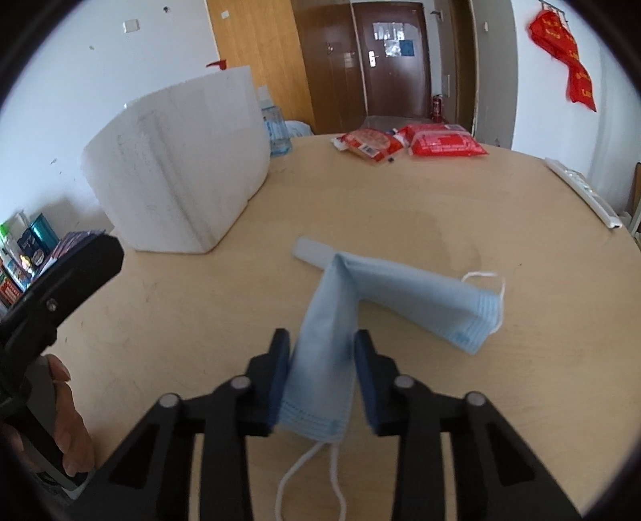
Between the spot at pixel (365, 169) and the spot at pixel (178, 249), the greater distance from the camera belongs to the spot at pixel (365, 169).
The spot at pixel (210, 285) and the spot at pixel (271, 423) differ in depth, and the closer of them is the spot at pixel (271, 423).
Out of the spot at pixel (474, 118) and the spot at pixel (496, 177), closest to the camera is the spot at pixel (496, 177).
The range from the camera to the spot at pixel (292, 122) is 53.7 in.
